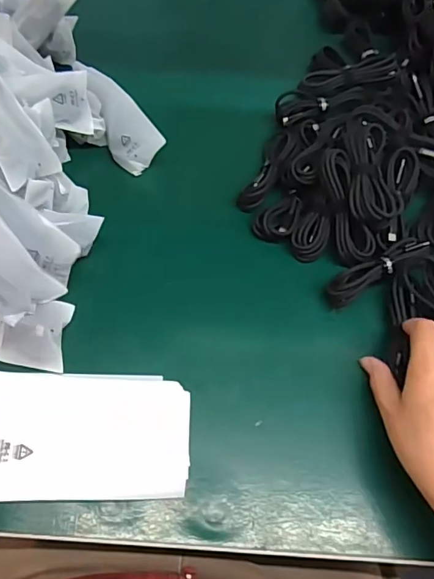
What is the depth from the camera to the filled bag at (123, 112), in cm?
50.5
